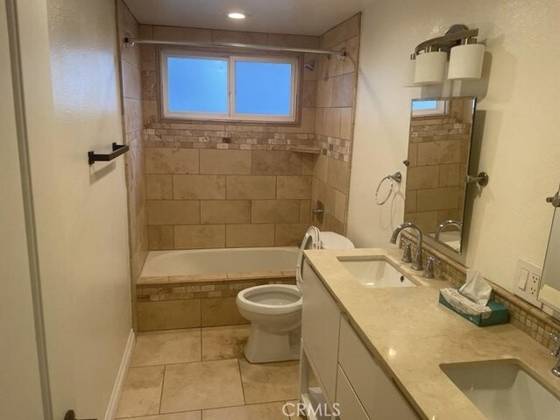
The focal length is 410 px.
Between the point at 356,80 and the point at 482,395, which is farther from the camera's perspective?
the point at 356,80

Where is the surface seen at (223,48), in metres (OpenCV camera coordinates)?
(-0.50, -1.43, 3.66)

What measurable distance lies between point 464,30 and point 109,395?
2.51m

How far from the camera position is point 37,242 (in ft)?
2.31

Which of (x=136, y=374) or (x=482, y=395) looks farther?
(x=136, y=374)

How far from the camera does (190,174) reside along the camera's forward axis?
152 inches

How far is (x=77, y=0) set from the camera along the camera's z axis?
5.82ft

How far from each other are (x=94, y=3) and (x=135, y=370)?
2234 mm

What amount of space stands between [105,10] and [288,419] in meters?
2.56

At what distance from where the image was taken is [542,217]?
4.44ft

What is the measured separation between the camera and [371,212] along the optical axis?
2.74 metres

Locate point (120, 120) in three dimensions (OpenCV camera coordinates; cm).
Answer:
(-105, -59, 271)

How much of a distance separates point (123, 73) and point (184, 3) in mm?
627

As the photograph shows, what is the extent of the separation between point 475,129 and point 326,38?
2.27m

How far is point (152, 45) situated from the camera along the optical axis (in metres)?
3.56

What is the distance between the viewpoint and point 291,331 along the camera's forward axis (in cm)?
293

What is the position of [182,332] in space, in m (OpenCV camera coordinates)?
(-0.77, 0.98, 3.29)

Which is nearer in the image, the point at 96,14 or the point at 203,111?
the point at 96,14

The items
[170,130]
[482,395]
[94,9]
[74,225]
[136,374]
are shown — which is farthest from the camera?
[170,130]

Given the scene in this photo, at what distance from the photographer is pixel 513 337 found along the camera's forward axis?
1.38 metres

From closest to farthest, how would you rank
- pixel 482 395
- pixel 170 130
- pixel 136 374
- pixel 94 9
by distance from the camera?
pixel 482 395
pixel 94 9
pixel 136 374
pixel 170 130

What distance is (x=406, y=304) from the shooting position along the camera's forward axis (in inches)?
62.6

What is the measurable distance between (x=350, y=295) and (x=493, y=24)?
1172 mm
